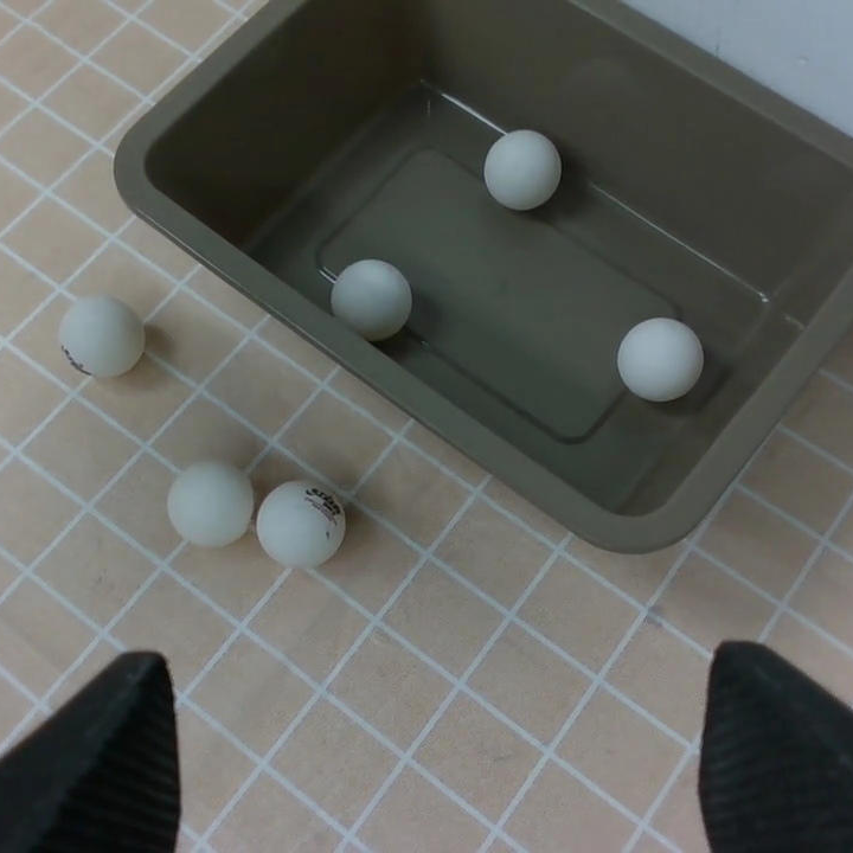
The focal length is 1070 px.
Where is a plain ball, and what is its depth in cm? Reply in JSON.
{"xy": [521, 167], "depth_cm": 55.2}
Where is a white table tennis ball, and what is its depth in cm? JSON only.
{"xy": [659, 347], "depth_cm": 51.2}
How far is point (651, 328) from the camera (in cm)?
51.8
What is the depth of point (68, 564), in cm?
50.4
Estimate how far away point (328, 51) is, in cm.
55.5
